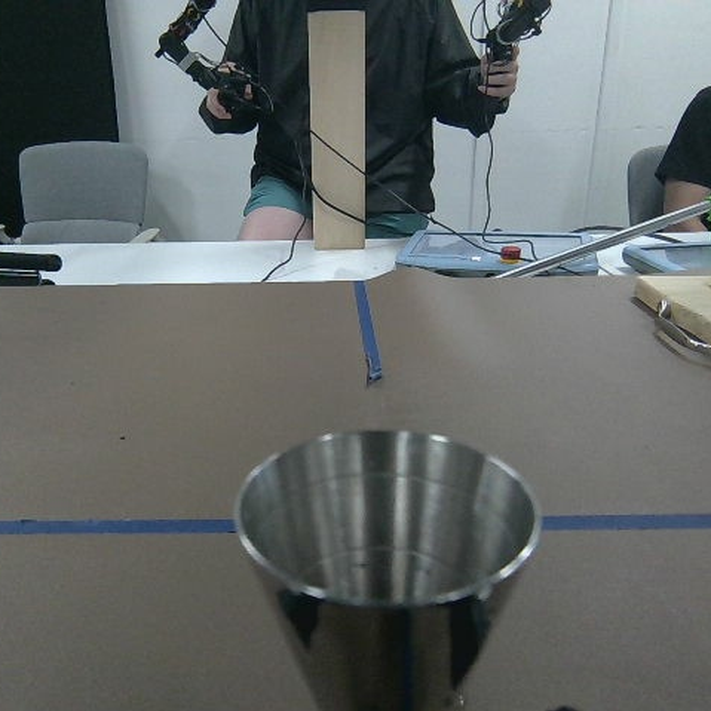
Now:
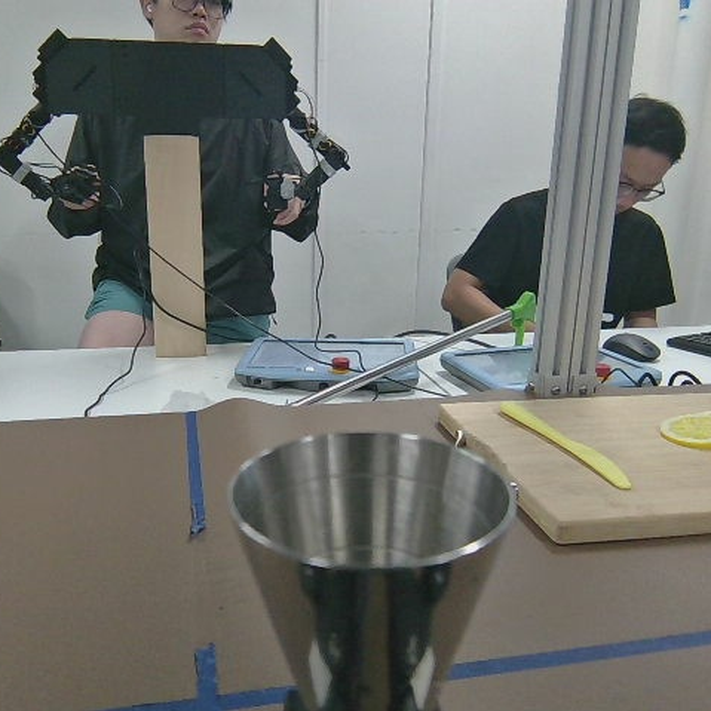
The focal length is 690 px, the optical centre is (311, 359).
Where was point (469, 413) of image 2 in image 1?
[675, 285]
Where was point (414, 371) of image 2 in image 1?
[593, 263]
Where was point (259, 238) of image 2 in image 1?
[419, 129]
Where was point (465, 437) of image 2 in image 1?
[670, 307]
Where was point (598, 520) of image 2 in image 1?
out of view
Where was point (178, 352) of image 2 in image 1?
[337, 245]
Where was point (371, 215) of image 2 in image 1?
[541, 112]
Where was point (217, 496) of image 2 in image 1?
[392, 351]
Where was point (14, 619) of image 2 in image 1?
[200, 439]
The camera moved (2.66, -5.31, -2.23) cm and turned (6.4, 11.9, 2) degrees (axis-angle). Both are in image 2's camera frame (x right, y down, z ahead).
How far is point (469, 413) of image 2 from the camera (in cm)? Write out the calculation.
Match in image 1: (675, 285)
Lens distortion: small
Without the rotation = (675, 285) rotated by (-6.4, -11.9, -2) degrees = (505, 356)
Parallax in y = 356 - 413 = -57 px
Pixels from centre = 356 - 359 = -3 px
Depth = (focal length * move down - pixels from centre * move ahead) / parallax = (690 * (-5.31) - (-3) * (-2.23)) / (-57) = (-3663.9 - 6.69) / (-57) = -3670.59 / (-57) = 64.4 cm
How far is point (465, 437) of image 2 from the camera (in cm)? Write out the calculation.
Match in image 1: (670, 307)
Lens distortion: small
Without the rotation = (670, 307) rotated by (-6.4, -11.9, -2) degrees = (502, 376)
Parallax in y = 376 - 437 = -61 px
Pixels from centre = 376 - 359 = 17 px
Depth = (focal length * move down - pixels from centre * move ahead) / parallax = (690 * (-5.31) - 17 * (-2.23)) / (-61) = (-3663.9 - (-37.91)) / (-61) = -3625.99 / (-61) = 59.4 cm
